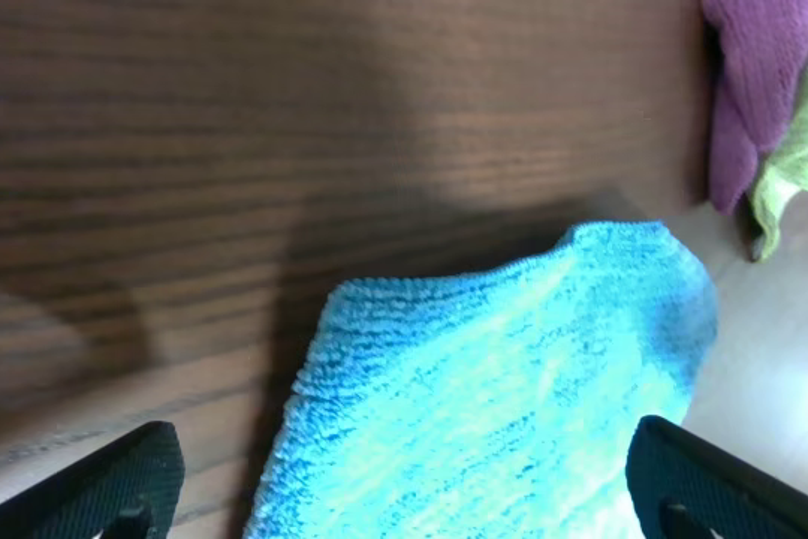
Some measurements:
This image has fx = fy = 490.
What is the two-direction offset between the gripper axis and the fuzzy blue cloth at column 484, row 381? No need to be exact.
Right by 3 centimetres and down by 4 centimetres.

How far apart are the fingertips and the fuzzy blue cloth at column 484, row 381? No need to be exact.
Approximately 9 centimetres.

